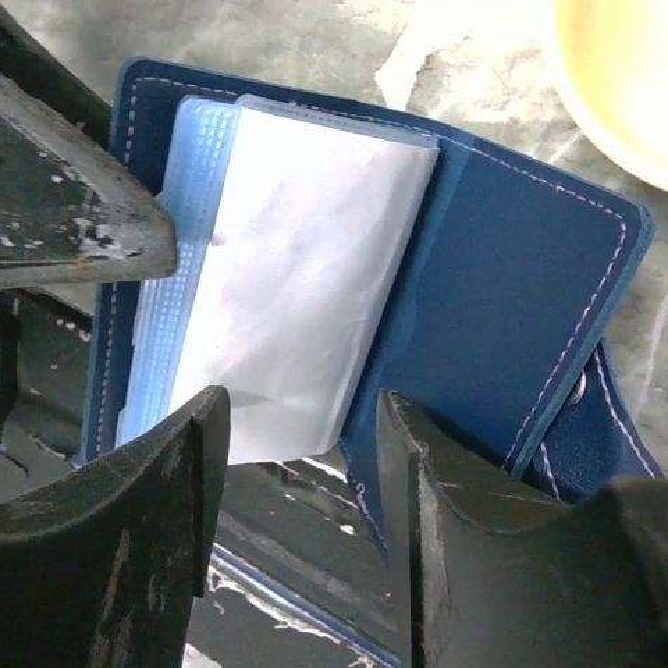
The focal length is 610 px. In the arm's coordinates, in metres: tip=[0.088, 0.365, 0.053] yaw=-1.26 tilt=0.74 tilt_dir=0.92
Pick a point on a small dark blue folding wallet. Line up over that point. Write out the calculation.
Small dark blue folding wallet: at (529, 240)
Where the gripper would land: (320, 394)
Error right in the image ≈ 0.048 m
Error up in the image ≈ 0.042 m
Image right, in the arm's axes = (cos(yaw), sin(yaw)) = (cos(-1.26), sin(-1.26)) = (0.306, -0.952)
Image up, in the arm's axes = (-sin(yaw), cos(yaw)) = (0.952, 0.306)
Move = error right × image right + error up × image up = 0.048 × (0.306, -0.952) + 0.042 × (0.952, 0.306) = (0.055, -0.033) m
Target = tip + move = (0.088, 0.365) + (0.055, -0.033) = (0.143, 0.332) m
Distance to move = √(0.055² + (-0.033)²) = 0.064 m
Lined up to begin with (within 0.02 m)? 0.064 ≥ 0.02, so no
